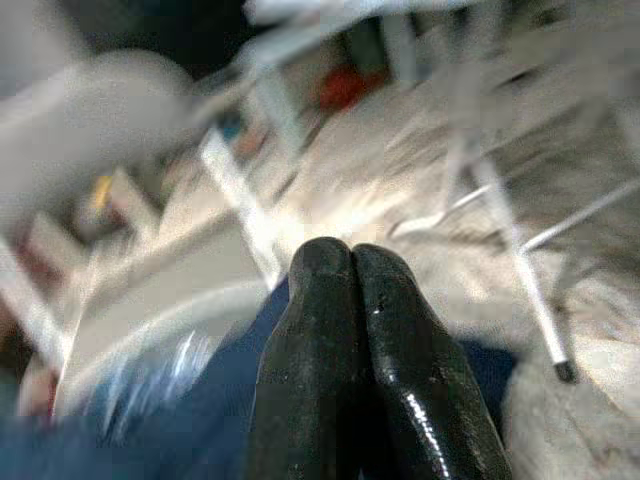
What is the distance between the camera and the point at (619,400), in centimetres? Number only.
69.8
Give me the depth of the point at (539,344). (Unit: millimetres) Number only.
807
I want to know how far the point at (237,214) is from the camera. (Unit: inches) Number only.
33.0
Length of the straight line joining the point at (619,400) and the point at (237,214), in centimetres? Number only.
77.7
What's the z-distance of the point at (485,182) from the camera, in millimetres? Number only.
794
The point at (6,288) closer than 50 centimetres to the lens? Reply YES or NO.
NO
